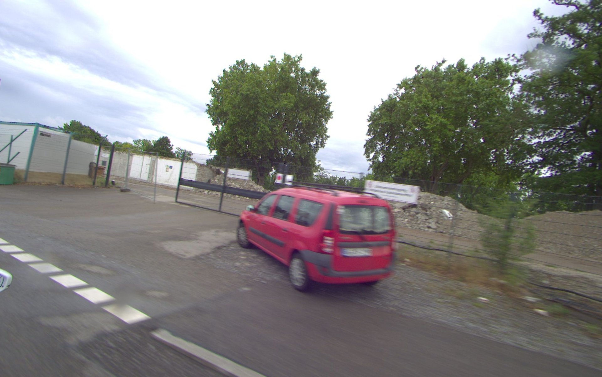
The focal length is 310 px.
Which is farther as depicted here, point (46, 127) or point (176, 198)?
point (46, 127)

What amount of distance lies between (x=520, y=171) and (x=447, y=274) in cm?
3284

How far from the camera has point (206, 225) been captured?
377 inches

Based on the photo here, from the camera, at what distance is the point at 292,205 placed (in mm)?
6440

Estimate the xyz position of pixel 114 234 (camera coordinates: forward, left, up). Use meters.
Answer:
(7.54, 4.57, -0.87)

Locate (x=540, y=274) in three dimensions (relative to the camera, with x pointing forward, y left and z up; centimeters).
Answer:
(758, -583, -183)

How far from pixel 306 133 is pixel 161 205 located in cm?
4614

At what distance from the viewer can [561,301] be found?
6130mm

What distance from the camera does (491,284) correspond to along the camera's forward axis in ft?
21.4

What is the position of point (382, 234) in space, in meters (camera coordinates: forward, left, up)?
(4.99, -1.28, -0.58)

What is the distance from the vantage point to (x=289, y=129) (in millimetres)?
52106

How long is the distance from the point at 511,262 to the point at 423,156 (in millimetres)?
28916

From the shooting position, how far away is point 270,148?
5301 cm

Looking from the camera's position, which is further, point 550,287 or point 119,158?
point 119,158

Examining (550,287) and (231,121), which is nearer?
(550,287)

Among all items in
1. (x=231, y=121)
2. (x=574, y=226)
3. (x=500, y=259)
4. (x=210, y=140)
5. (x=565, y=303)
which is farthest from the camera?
(x=210, y=140)

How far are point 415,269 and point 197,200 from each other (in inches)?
428

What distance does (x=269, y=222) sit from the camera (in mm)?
6222

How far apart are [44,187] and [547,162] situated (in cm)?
3994

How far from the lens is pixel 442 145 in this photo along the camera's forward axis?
3441 centimetres

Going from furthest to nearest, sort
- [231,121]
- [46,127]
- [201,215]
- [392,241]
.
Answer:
[231,121]
[46,127]
[201,215]
[392,241]

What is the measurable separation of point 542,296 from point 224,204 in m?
12.2

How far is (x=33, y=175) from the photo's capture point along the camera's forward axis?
48.9ft
